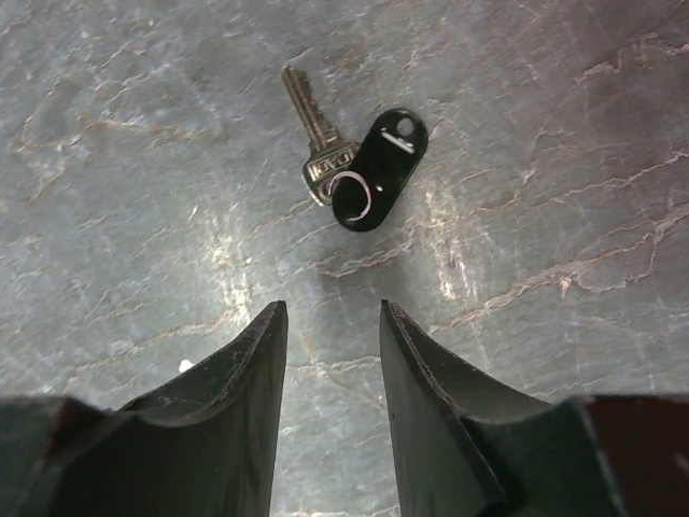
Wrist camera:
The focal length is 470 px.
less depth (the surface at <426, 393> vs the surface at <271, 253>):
surface at <426, 393>
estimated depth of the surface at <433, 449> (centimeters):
7
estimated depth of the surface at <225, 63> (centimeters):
17
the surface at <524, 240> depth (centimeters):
18
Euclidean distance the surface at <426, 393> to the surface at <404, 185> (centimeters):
11
